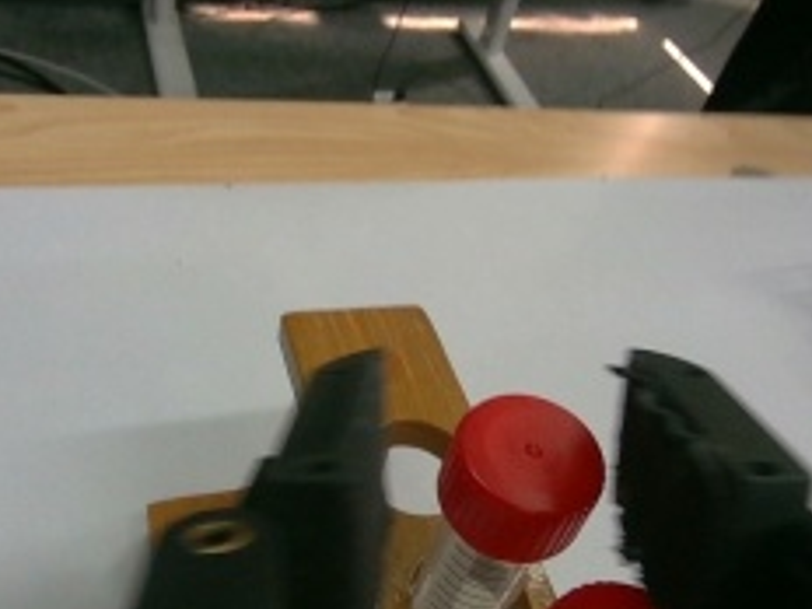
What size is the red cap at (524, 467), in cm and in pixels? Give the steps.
Real size ≈ 1.9 cm
Edges: (483, 550), (555, 406)
Apparent size = sqrt((555 - 483)^2 + (550 - 406)^2) = 161 px
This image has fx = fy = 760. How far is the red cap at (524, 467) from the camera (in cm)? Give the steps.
Depth = focal length * real size / apparent size = 760 * 1.9 / 161 = 9.0 cm
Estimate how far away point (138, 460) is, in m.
0.233
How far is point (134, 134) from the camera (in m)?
0.365
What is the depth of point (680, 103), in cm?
197.3
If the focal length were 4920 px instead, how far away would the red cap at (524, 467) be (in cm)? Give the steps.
Depth = focal length * real size / apparent size = 4920 * 1.9 / 161 = 58.1 cm
